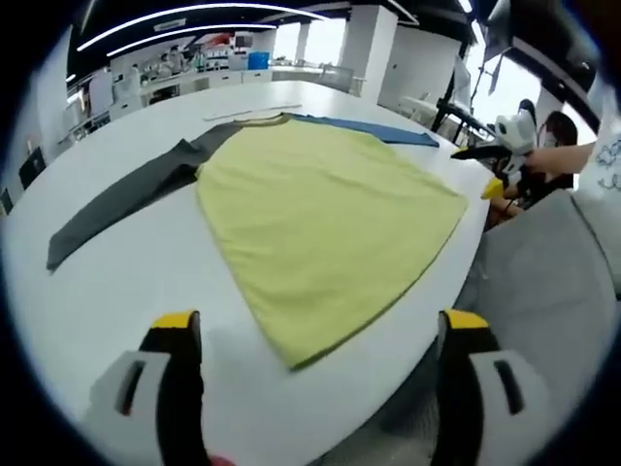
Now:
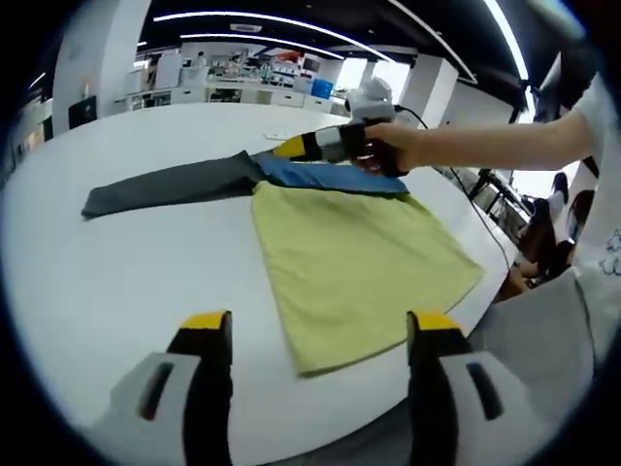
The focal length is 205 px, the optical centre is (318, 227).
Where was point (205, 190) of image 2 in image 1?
[148, 194]
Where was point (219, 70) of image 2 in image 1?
[152, 73]
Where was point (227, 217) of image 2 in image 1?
[173, 214]
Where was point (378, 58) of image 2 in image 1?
[312, 19]
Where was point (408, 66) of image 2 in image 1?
[343, 20]
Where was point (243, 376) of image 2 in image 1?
[229, 386]
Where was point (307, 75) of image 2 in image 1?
[241, 52]
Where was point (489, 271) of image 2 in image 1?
[472, 199]
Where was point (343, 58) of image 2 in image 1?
[276, 27]
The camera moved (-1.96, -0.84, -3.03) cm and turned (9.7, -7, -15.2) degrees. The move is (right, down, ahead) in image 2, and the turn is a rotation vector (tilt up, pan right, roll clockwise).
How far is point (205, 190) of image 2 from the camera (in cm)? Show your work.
Same point in image 1: (148, 194)
Lens distortion: too large to triangulate
Estimated depth ≈ 26.8 cm
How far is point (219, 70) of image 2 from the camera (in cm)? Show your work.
Same point in image 1: (152, 73)
Lens distortion: too large to triangulate
Estimated depth ≈ 387.8 cm
